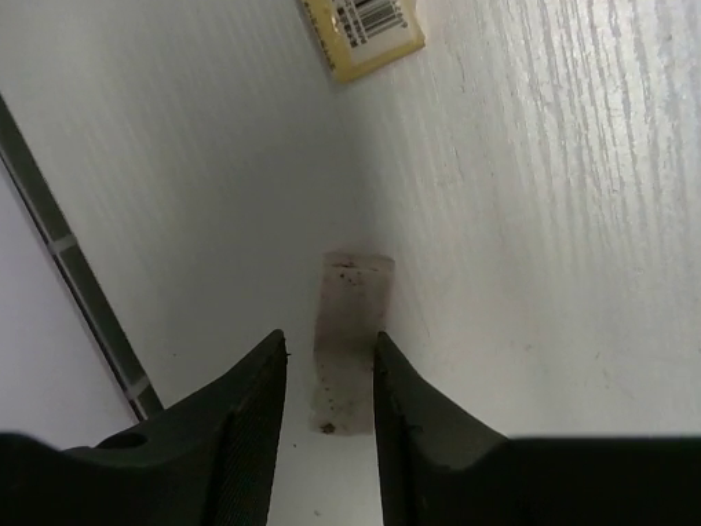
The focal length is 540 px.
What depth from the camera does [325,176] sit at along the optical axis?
0.480ft

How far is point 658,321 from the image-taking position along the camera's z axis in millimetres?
148

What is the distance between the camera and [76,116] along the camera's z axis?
0.491 feet

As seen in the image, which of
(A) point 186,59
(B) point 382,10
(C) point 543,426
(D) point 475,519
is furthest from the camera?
(C) point 543,426

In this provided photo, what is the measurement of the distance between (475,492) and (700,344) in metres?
0.137

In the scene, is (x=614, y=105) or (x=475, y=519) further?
(x=614, y=105)

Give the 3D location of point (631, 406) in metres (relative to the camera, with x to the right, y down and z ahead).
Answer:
(0.083, 0.043, 0.157)

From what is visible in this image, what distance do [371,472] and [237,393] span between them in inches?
3.72

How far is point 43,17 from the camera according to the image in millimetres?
142

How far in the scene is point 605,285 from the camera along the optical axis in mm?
146

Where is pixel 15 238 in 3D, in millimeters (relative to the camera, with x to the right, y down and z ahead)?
(-100, -7, 160)

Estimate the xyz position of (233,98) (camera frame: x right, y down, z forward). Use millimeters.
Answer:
(-31, -43, 142)

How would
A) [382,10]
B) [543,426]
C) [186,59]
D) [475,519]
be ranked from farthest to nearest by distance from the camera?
[543,426] > [186,59] > [382,10] > [475,519]

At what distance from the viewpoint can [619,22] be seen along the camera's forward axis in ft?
0.411

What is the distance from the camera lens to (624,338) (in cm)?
15.0

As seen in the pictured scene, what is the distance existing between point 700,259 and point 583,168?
0.133 feet

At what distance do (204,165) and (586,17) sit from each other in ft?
0.335

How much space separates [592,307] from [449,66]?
0.248ft

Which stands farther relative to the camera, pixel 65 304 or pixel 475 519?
pixel 65 304

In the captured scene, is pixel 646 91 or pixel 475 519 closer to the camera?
pixel 475 519

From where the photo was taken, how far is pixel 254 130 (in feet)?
0.474

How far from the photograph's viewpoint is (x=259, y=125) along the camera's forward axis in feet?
0.472

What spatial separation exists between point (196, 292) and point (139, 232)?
0.079 ft
